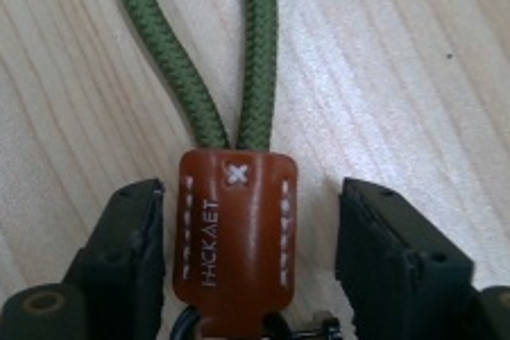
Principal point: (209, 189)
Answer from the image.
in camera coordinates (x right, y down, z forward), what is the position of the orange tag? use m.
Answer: 0.006, -0.001, 0.099
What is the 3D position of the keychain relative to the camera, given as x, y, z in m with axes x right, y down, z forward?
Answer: 0.005, 0.018, 0.100
